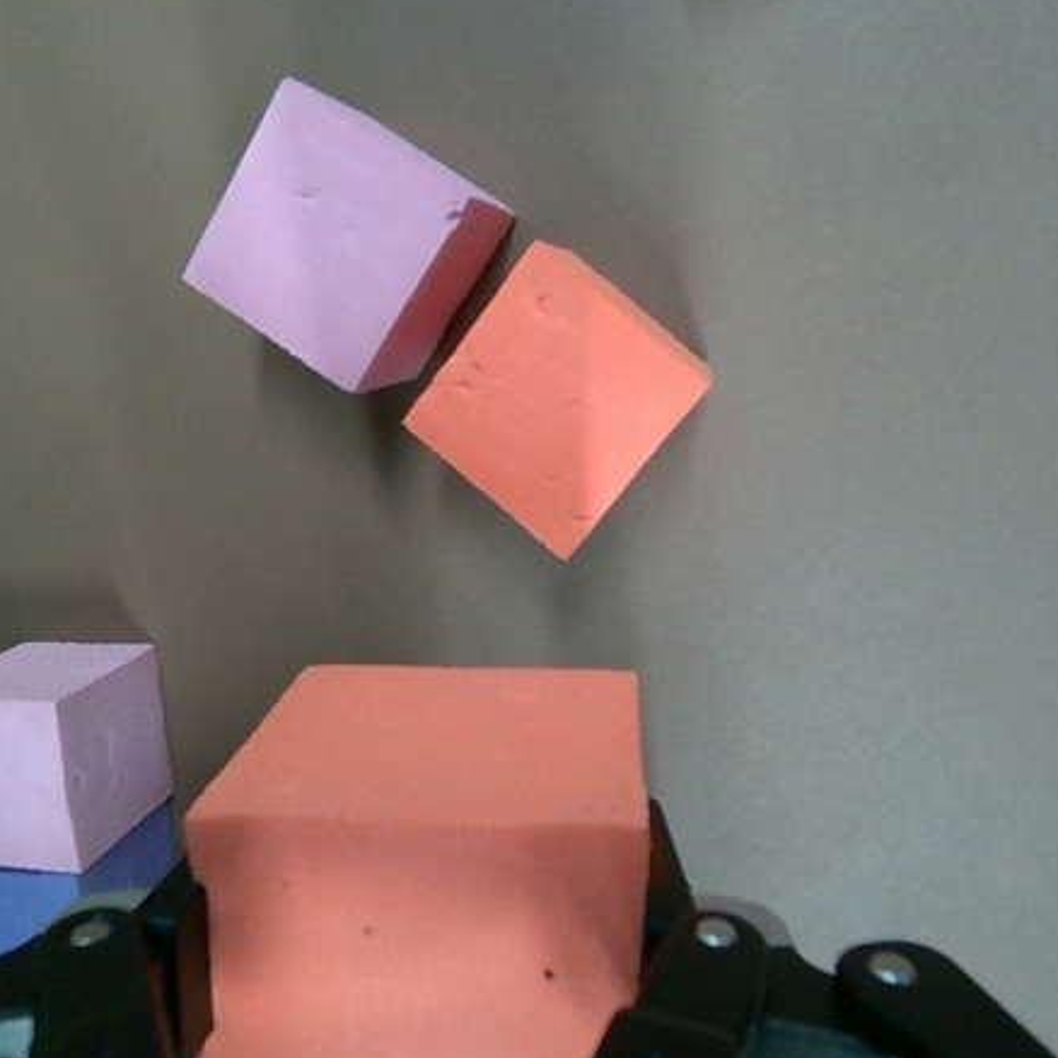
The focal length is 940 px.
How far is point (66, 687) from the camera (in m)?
0.319
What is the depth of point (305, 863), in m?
0.120
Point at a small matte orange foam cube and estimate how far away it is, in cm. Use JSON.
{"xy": [423, 841], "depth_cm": 11.8}
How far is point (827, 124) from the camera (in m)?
0.273
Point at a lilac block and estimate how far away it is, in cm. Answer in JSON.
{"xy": [346, 245], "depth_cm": 25.1}
